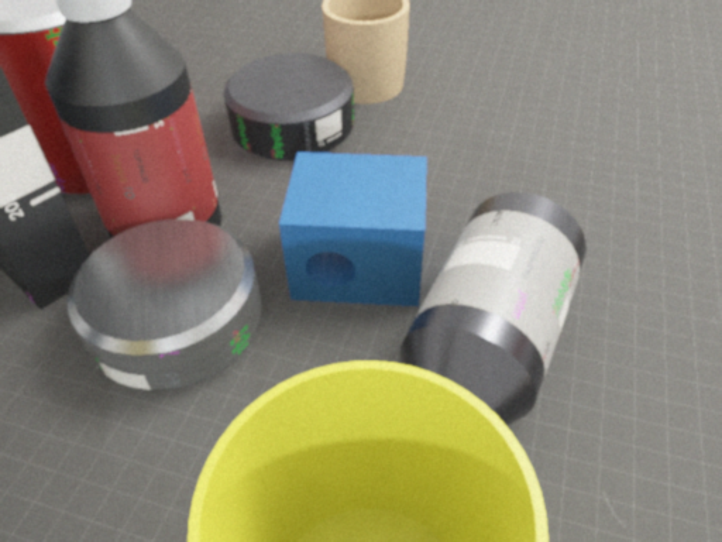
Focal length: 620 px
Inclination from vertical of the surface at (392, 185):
90°
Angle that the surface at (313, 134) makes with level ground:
90°
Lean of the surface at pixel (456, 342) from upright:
56°
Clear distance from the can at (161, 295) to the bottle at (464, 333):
7 centimetres
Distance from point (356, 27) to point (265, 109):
9 centimetres
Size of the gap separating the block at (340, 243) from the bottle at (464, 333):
1 centimetre
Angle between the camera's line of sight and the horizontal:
46°
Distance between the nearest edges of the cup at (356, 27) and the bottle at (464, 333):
17 centimetres
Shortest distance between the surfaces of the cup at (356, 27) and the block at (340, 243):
13 centimetres
